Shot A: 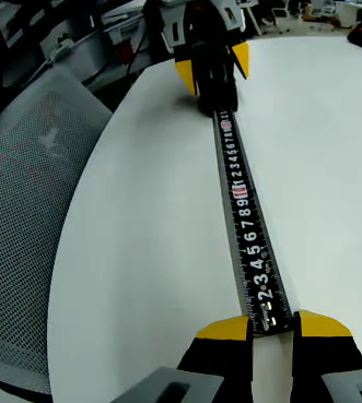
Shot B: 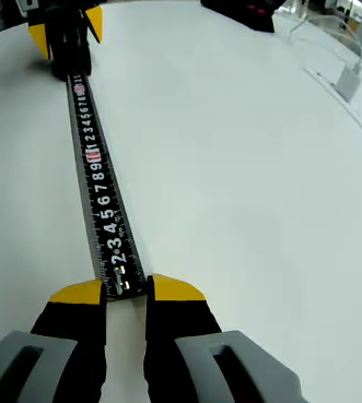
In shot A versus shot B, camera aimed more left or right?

left

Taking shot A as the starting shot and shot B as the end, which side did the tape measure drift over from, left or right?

right

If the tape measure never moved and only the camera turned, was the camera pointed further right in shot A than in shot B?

no

